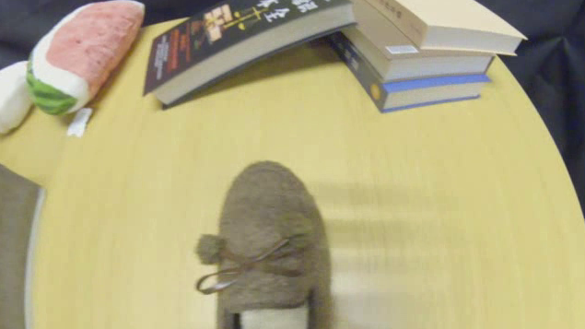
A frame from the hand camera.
- Is the wooden table near (451, 248) more than 32 centimeters from where the picture was taken? (yes/no)
- no
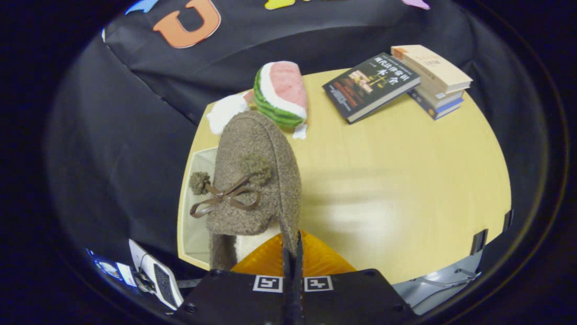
- Is the table near (402, 175) more than 20 centimeters from where the picture was taken? (yes/no)
- yes
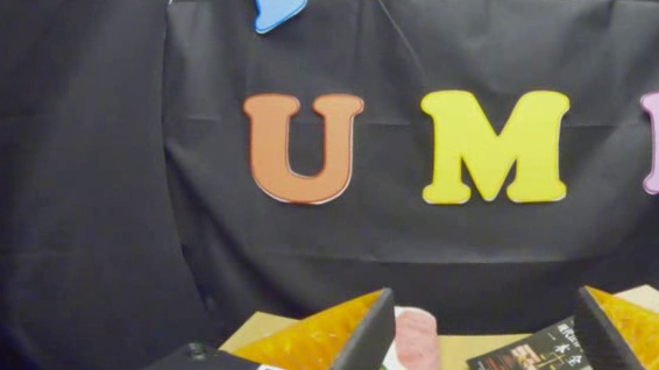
- Is the point at (221, 274) more than 50 centimeters from where the picture was taken? (yes/no)
- yes
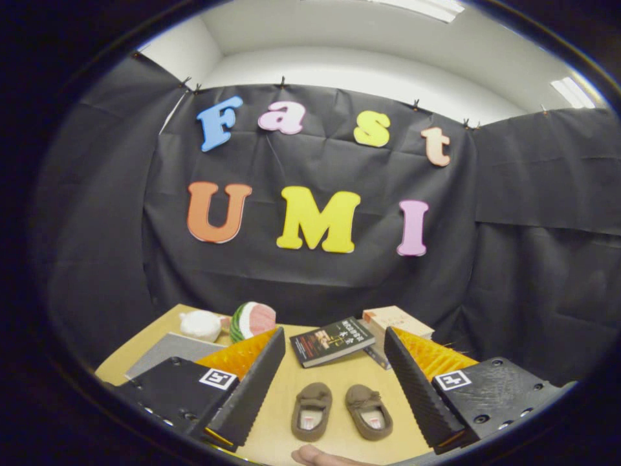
- Is the dark book near (331, 341) more than 130 centimeters from where the picture was taken? (yes/no)
- no
